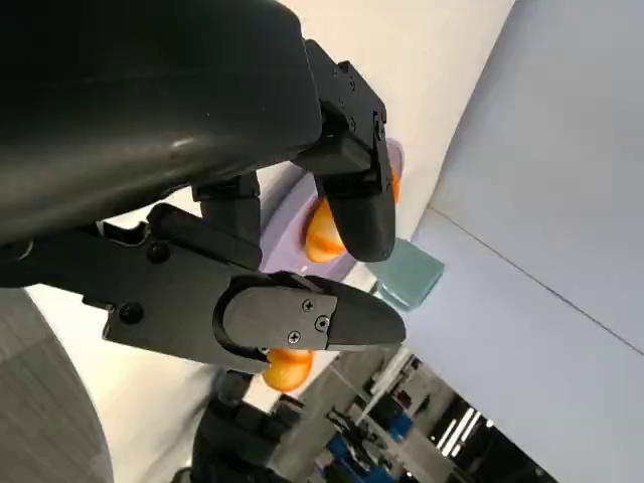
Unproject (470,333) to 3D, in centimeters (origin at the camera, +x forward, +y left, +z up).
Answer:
(72.7, -26.2, -16.7)

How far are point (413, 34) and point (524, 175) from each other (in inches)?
12.21

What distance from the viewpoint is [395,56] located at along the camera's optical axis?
30.0 centimetres

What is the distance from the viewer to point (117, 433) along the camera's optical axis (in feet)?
0.993

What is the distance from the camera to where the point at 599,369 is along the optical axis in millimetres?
576

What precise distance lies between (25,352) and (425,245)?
0.970 m

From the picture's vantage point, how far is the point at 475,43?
42.6 cm

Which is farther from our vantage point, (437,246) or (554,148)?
(437,246)

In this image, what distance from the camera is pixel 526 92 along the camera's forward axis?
479 millimetres

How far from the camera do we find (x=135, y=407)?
0.303 metres

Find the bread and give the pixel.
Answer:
(322, 234)

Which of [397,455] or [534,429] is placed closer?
[534,429]

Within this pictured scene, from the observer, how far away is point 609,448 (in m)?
0.624

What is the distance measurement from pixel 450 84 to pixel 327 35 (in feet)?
0.845

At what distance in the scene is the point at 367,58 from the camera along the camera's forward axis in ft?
0.886

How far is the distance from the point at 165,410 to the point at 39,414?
1.045 meters

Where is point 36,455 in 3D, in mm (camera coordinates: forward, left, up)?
(1171, 869, -637)

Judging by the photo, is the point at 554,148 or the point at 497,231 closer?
the point at 554,148

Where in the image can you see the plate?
(286, 230)
